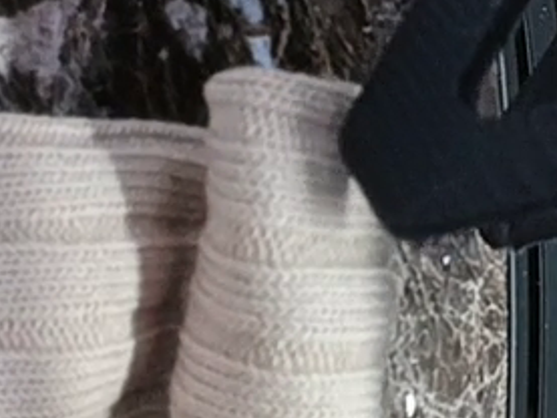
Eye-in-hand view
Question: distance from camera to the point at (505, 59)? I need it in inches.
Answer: 7.0in.

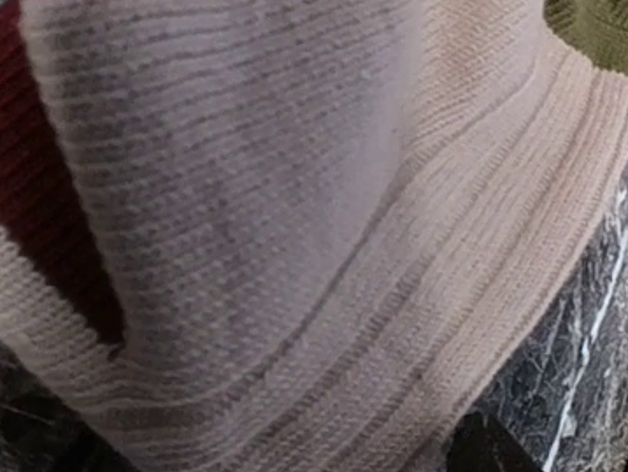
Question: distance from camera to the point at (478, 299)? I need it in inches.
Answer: 3.8in.

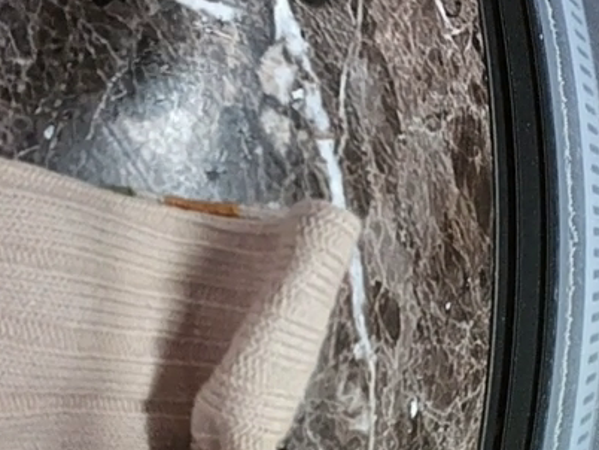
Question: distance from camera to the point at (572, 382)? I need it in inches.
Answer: 8.6in.

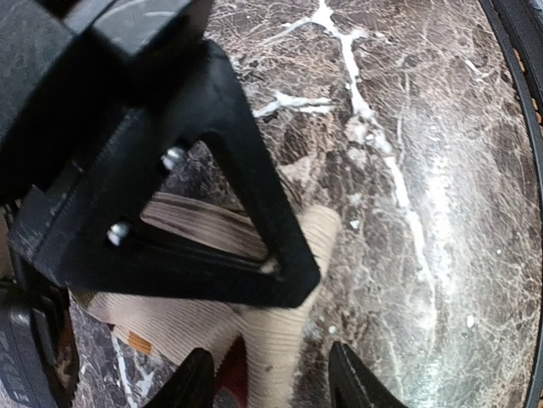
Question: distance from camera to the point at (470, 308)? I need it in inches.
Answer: 4.0in.

